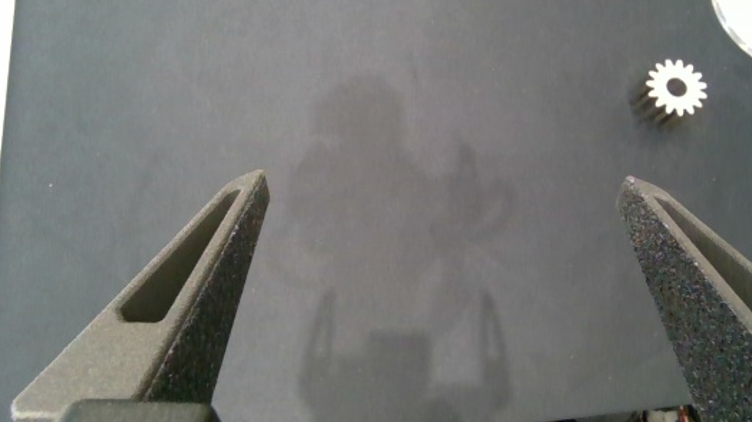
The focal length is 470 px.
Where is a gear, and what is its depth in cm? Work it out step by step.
Pixel: (670, 96)
Edges: (658, 122), (688, 65)
Span in pixels = √((688 - 658)² + (122 - 65)²) = 64 px
Real span ≈ 4.3 cm
Distance from the camera = focal length × real span / span in pixels = 470 × 4.3 / 64 = 31.6 cm
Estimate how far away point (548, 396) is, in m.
0.293
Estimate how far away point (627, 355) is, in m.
0.300
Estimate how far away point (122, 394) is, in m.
0.065
